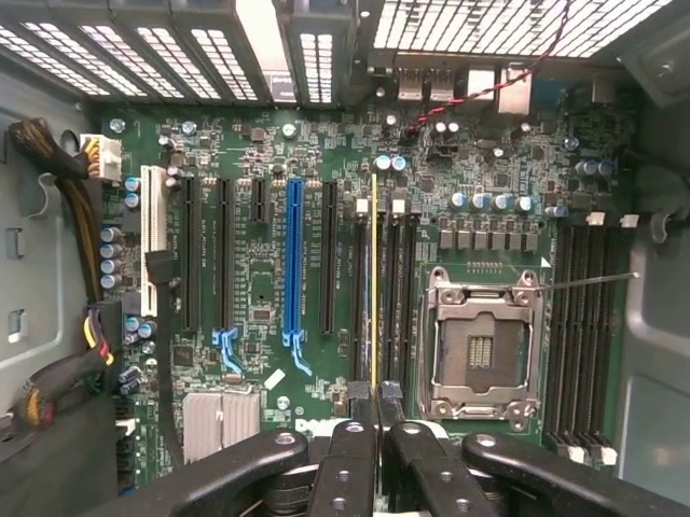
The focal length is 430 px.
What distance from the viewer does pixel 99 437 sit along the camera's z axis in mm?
221

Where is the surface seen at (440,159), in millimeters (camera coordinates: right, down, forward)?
(58, -63, 255)

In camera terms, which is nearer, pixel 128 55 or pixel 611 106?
pixel 128 55

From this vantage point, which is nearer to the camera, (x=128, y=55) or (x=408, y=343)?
(x=128, y=55)

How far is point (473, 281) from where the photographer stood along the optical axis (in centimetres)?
26.1

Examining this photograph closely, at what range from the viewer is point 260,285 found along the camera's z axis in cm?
25.8

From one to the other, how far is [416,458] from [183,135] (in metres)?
0.226

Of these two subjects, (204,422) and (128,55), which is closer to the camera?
(128,55)

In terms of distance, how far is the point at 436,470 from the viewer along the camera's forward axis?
8.7 cm

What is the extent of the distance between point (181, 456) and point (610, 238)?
0.969 ft

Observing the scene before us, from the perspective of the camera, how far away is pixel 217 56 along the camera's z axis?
17.8 cm

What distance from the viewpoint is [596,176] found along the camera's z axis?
258mm

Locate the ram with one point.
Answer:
[375, 279]

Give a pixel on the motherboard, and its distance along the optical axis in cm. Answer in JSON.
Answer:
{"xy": [259, 270], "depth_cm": 25.7}

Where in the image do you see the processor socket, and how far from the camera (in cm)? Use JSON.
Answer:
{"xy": [480, 345], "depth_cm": 26.1}

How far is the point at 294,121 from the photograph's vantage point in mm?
252

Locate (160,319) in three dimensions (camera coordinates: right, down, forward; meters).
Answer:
(-0.106, 0.032, 0.244)

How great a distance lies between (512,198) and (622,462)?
18.2 centimetres

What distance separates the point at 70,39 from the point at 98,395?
0.171 m

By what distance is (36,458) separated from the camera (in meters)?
0.174
